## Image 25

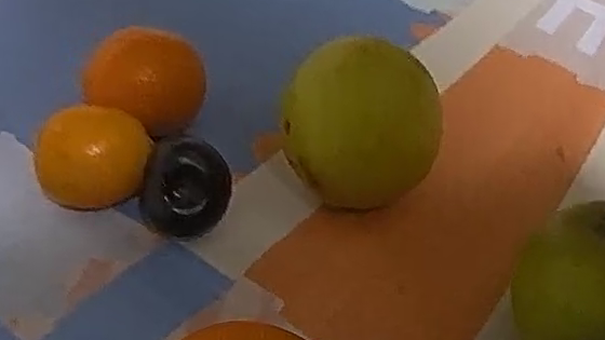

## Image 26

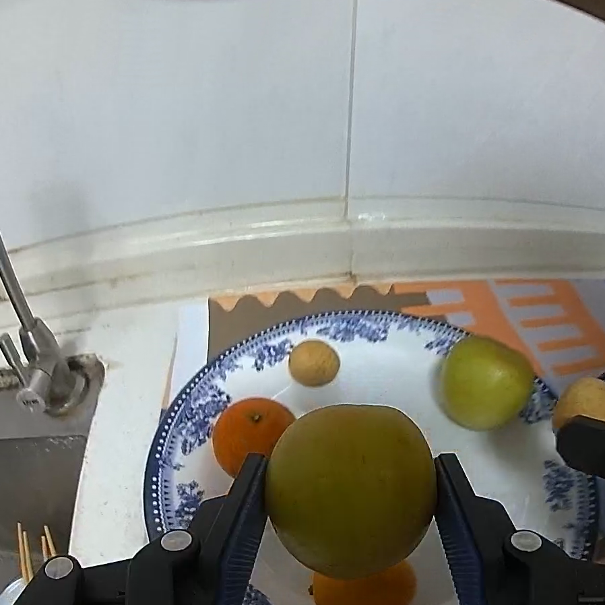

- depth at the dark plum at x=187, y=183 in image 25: 18cm
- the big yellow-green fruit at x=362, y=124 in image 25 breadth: 5cm
